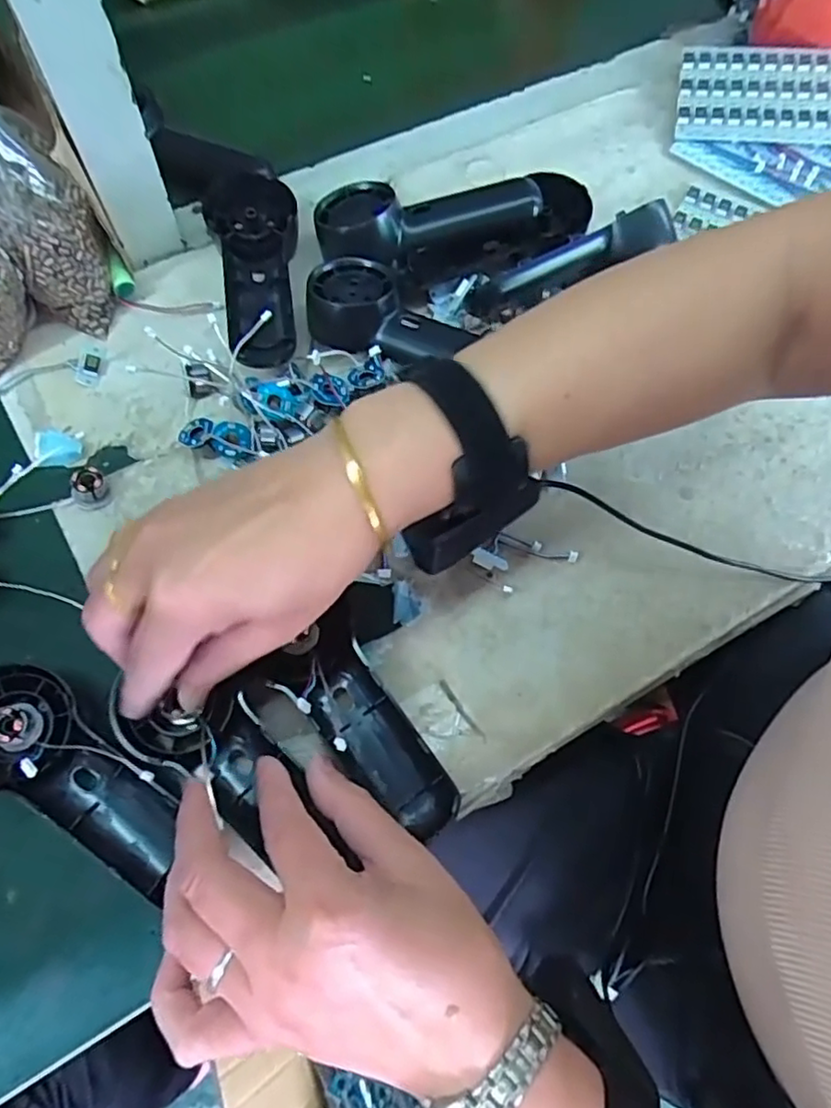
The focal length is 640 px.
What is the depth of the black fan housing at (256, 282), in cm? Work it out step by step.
Edge pixels: (248, 172), (257, 368)
Actual span ≈ 13.1 cm
Span in the image = √((257 − 248)² + (368 − 172)²) = 196 px
Depth = focal length × actual span ÷ span in the image = 640 × 13.1 ÷ 196 = 42.8 cm
